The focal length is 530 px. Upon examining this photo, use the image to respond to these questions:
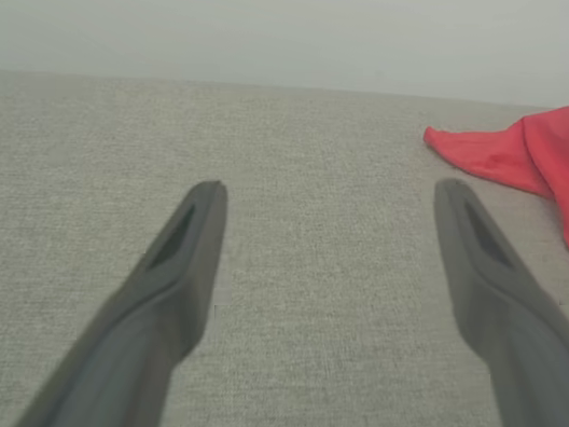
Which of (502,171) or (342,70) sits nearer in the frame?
(502,171)

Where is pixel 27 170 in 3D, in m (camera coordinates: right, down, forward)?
(-0.149, -0.026, 0.321)

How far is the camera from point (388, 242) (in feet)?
0.954

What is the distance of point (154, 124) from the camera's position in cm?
38.2

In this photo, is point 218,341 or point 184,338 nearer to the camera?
point 184,338

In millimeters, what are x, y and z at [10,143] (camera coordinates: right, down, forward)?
(-170, -44, 344)

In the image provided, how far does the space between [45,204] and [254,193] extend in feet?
0.366

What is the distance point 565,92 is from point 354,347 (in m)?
0.633

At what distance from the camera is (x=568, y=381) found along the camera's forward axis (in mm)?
62

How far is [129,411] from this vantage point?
0.070 metres

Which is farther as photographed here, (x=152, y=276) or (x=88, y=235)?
(x=88, y=235)

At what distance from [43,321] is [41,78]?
0.277 m

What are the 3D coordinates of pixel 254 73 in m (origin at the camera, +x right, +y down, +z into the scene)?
(-0.039, -0.177, 0.660)

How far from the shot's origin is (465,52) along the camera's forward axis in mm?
656

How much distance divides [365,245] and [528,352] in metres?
0.222

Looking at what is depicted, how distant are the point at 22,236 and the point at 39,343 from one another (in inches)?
2.69

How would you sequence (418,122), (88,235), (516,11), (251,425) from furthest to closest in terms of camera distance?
(516,11) > (418,122) > (88,235) > (251,425)

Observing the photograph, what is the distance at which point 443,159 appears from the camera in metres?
0.369

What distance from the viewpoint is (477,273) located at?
78 millimetres

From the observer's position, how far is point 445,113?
445 mm

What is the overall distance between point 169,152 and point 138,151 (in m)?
0.019

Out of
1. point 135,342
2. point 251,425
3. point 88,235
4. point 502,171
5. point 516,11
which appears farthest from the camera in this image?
point 516,11

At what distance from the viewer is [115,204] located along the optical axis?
301 mm
